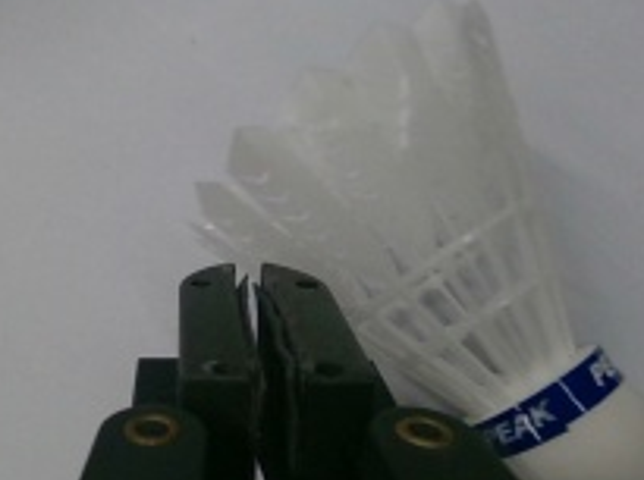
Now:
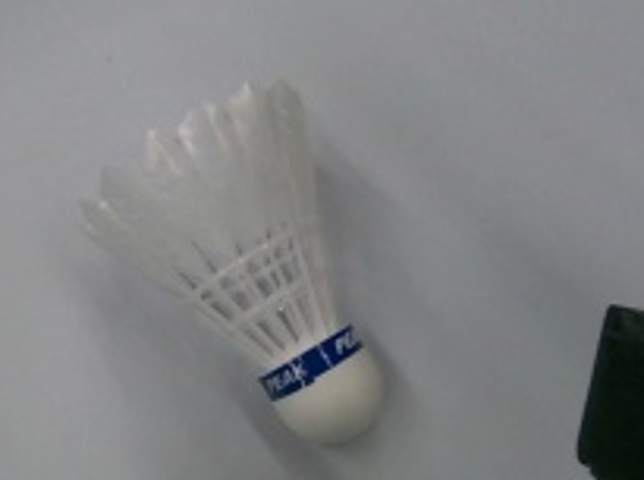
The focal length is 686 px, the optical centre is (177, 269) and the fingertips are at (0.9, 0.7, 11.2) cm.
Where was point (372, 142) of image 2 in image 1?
[561, 118]
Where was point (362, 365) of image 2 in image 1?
[629, 407]
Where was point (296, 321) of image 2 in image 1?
[524, 342]
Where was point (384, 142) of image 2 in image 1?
[578, 117]
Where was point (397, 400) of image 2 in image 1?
out of view
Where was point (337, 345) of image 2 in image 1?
[594, 375]
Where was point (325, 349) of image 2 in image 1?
[569, 384]
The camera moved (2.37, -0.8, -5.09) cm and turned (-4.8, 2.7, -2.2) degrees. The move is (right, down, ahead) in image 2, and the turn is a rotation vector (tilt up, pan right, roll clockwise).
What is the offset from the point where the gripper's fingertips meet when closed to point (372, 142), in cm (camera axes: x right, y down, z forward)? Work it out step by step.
Match in image 1: (561, 118)
Lens distortion: small
With the camera's turn undone = (561, 118) rotated by (4.8, -2.7, 2.2) degrees = (534, 75)
Parallax in x = 534 - 372 = 162 px
Pixels from centre = 534 - 177 = 357 px
Depth = (focal length · move right - pixels from centre · move ahead) / parallax = (686 · 2.37 - 357 · (-5.09)) / 162 = (1625.82 - (-1817.13)) / 162 = 3442.95 / 162 = 21.3 cm
Right of the camera = (x - centre x) · depth / focal length = (372 - 177) · 21.3 / 686 = 6.1 cm
Down from the camera = (y - centre y) · depth / focal length = (142 - 269) · 21.3 / 686 = -3.9 cm
From the fingertips = (right, down, depth) - fingertips = (6.1, -3.9, 21.3) - (0.9, 0.7, 11.2) = (5.2, -4.6, 10.1) cm
If I closed now, would that point be between the fingertips? no
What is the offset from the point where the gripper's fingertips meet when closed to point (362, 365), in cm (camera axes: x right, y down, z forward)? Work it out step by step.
Match in image 1: (629, 407)
Lens distortion: small
With the camera's turn undone = (629, 407) rotated by (4.8, -2.7, 2.2) degrees = (574, 361)
Parallax in x = 574 - 362 = 212 px
Pixels from centre = 574 - 177 = 397 px
Depth = (focal length · move right - pixels from centre · move ahead) / parallax = (686 · 2.37 - 397 · (-5.09)) / 212 = (1625.82 - (-2020.73)) / 212 = 3646.55 / 212 = 17.2 cm
Right of the camera = (x - centre x) · depth / focal length = (362 - 177) · 17.2 / 686 = 4.6 cm
Down from the camera = (y - centre y) · depth / focal length = (365 - 269) · 17.2 / 686 = 2.4 cm
From the fingertips = (right, down, depth) - fingertips = (4.6, 2.4, 17.2) - (0.9, 0.7, 11.2) = (3.7, 1.7, 6.0) cm
If I closed now, would that point be between the fingertips? no
